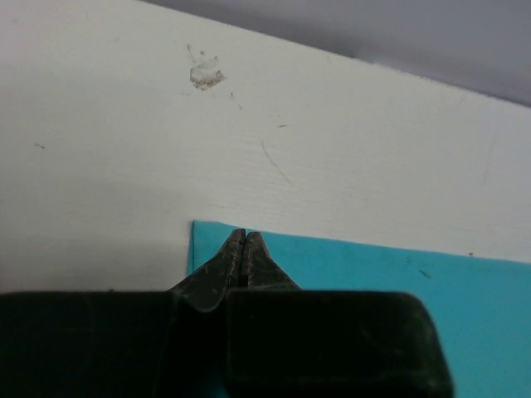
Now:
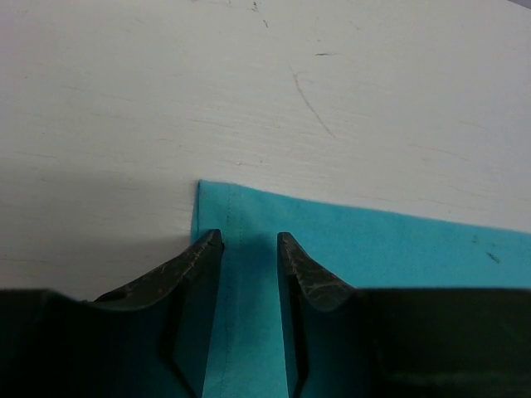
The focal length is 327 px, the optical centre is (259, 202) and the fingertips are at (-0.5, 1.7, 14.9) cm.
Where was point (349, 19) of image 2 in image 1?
[301, 100]
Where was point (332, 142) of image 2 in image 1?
[291, 189]
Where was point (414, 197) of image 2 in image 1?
[357, 229]
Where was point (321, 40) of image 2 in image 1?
[281, 116]
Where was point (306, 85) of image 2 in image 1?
[270, 149]
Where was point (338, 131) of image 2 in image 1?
[296, 181]
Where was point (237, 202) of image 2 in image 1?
[221, 235]
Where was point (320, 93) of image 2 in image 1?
[281, 154]
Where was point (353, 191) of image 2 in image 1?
[309, 225]
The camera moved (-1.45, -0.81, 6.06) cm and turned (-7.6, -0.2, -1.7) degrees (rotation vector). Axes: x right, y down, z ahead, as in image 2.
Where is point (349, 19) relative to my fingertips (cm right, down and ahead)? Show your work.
Match in image 1: (301, 100)
Lens distortion: small
Without the rotation = (301, 100) rotated by (7.6, 0.2, 1.7) degrees = (308, 51)
Parallax in x = 308 - 349 = -41 px
Pixels from centre = 308 - 259 = 49 px
Depth = (focal length * move right - pixels from centre * move ahead) / parallax = (327 * (-1.45) - 49 * 6.06) / (-41) = (-474.15 - 296.94) / (-41) = -771.09 / (-41) = 18.8 cm
Right of the camera = (x - centre x) * depth / focal length = (349 - 259) * 18.8 / 327 = 5.2 cm
Down from the camera = (y - centre y) * depth / focal length = (19 - 202) * 18.8 / 327 = -10.5 cm
Offset = (right, down, depth) - fingertips = (5.2, -10.5, 18.8) - (-0.5, 1.7, 14.9) = (5.7, -12.2, 3.9) cm
Between the fingers? no
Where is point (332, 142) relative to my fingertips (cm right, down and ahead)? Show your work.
Match in image 1: (291, 189)
Lens distortion: small
Without the rotation = (291, 189) rotated by (7.6, 0.2, 1.7) degrees = (294, 146)
Parallax in x = 294 - 332 = -38 px
Pixels from centre = 294 - 259 = 35 px
Depth = (focal length * move right - pixels from centre * move ahead) / parallax = (327 * (-1.45) - 35 * 6.06) / (-38) = (-474.15 - 212.1) / (-38) = -686.25 / (-38) = 18.1 cm
Right of the camera = (x - centre x) * depth / focal length = (332 - 259) * 18.1 / 327 = 4.0 cm
Down from the camera = (y - centre y) * depth / focal length = (142 - 202) * 18.1 / 327 = -3.3 cm
Offset = (right, down, depth) - fingertips = (4.0, -3.3, 18.1) - (-0.5, 1.7, 14.9) = (4.5, -5.0, 3.2) cm
Between the fingers? no
